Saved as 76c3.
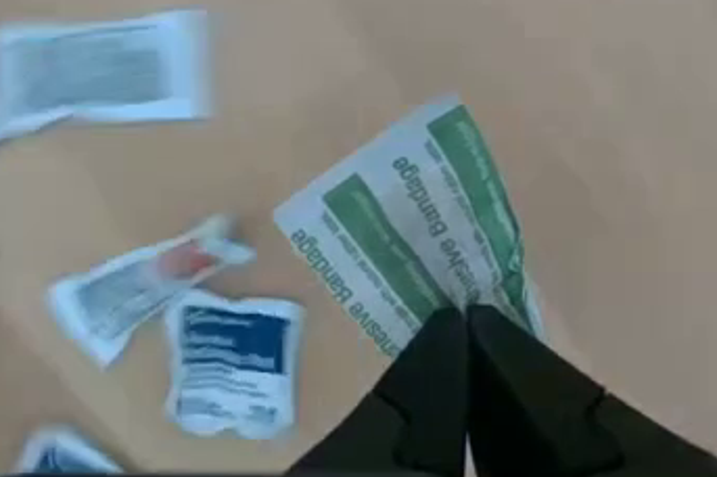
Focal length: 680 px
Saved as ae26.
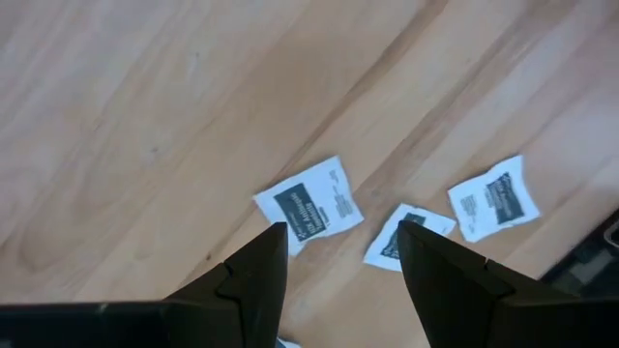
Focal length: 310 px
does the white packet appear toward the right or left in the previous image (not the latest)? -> Left
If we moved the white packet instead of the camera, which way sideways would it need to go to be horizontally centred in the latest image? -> Left
